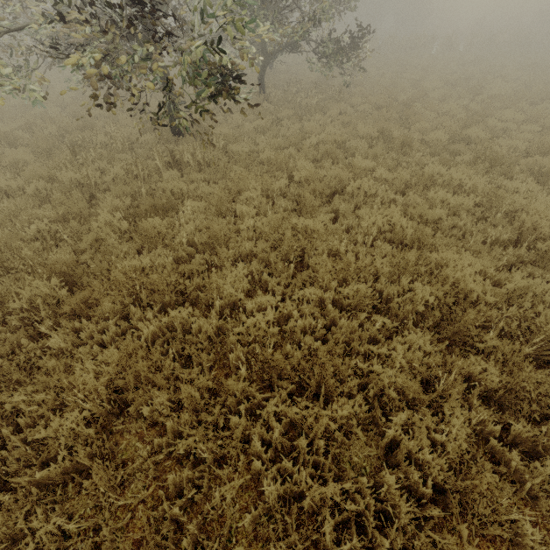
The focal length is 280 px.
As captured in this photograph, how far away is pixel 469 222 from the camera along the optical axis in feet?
18.0

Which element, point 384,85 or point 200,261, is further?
point 384,85

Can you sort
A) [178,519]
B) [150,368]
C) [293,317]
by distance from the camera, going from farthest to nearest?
[293,317]
[150,368]
[178,519]

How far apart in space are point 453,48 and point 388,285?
3453 centimetres

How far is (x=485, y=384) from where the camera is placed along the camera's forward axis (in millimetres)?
3237

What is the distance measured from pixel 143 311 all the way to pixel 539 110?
1471 centimetres

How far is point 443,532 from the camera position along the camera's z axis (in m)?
2.55

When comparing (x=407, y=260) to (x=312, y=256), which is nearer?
(x=407, y=260)

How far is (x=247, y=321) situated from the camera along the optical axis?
11.9 feet

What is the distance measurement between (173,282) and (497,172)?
8429 millimetres

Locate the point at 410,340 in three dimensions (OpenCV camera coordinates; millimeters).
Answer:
(1771, 856, 3683)

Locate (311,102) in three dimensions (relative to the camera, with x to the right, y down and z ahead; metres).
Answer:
(1.60, -7.63, 12.46)

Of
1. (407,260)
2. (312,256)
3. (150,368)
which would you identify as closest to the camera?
(150,368)

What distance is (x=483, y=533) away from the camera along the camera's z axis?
8.36ft

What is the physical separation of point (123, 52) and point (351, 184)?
504 cm

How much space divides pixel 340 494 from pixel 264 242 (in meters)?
3.77

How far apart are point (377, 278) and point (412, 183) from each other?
3484 mm

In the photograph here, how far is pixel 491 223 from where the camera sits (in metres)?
5.83

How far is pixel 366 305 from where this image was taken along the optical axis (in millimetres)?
4258

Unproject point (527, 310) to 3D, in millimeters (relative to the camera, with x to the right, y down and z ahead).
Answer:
(3737, 526, 4173)

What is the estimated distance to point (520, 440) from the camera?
118 inches

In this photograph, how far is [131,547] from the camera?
2349 mm
